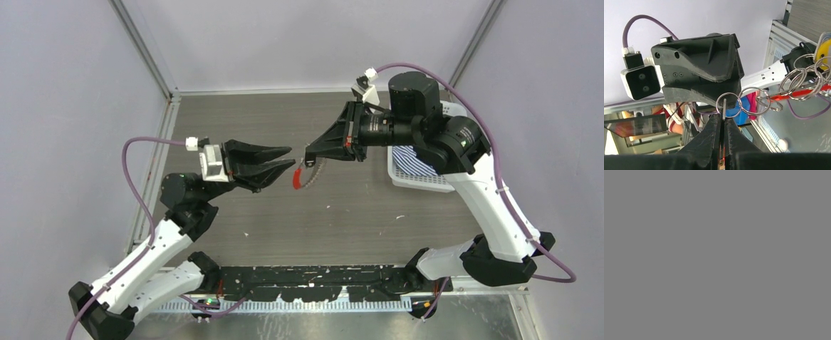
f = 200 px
- Say the depth of the spot at (728,100). [mm] Number only.
= 183
- Say the depth of the spot at (617,112). [mm] Number only.
= 791
- Say the depth of the spot at (606,68). [mm] Number only.
= 705
- Say the depth of the spot at (659,10). [mm] Number only.
= 666
